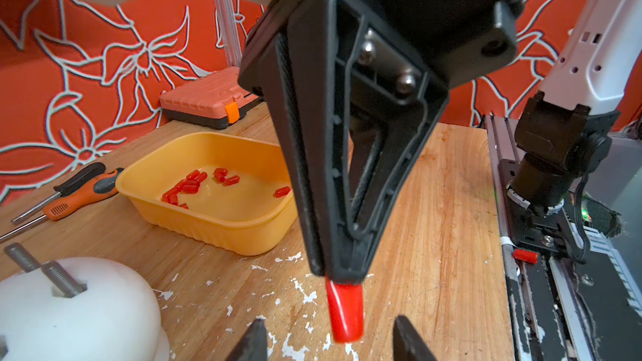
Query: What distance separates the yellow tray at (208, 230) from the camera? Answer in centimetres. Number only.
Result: 31.0
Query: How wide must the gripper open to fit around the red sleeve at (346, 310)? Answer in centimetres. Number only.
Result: 1.2
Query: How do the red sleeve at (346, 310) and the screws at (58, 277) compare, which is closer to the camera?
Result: red sleeve
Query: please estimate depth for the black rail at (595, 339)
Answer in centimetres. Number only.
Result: 24.7
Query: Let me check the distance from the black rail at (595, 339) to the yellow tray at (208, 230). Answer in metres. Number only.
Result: 0.408
